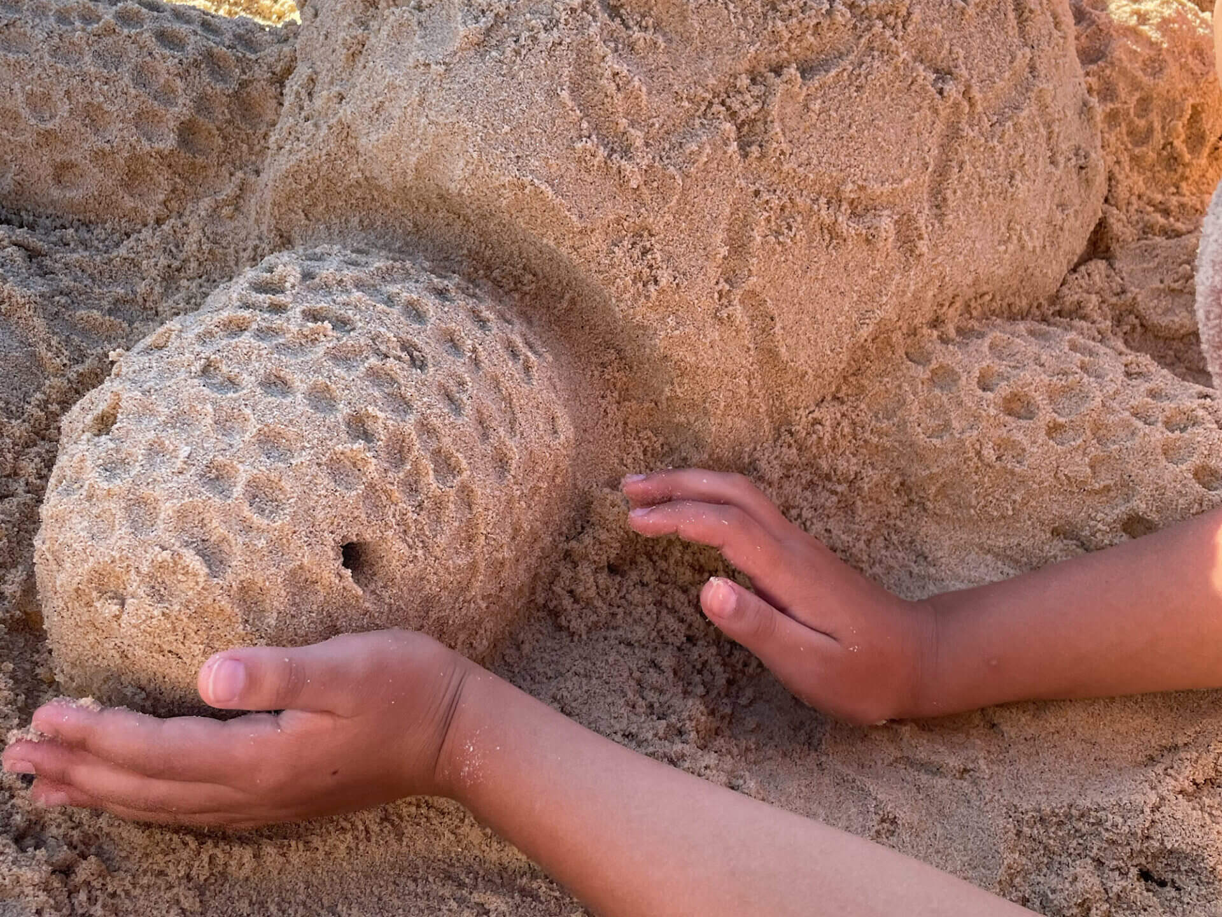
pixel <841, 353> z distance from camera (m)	0.67
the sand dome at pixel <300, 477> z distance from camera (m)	0.54
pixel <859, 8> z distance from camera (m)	0.64
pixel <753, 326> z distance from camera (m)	0.65
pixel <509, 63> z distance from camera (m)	0.61
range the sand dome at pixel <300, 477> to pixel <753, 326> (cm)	20
